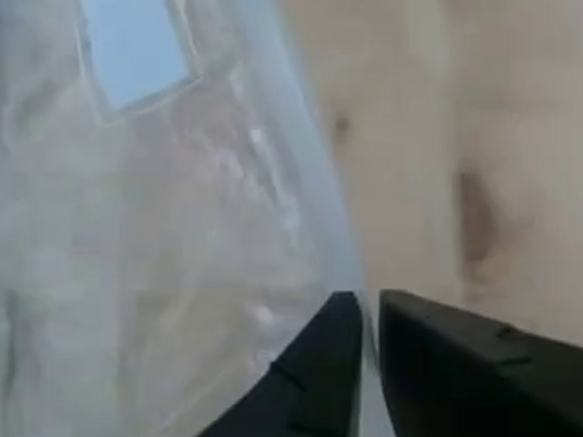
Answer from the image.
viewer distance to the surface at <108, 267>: 15.2 cm
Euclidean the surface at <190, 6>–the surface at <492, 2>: 8.4 cm
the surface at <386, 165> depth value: 15.6 cm
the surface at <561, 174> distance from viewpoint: 15.4 cm
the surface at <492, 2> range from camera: 16.3 cm
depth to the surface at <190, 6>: 16.4 cm
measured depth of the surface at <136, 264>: 15.2 cm
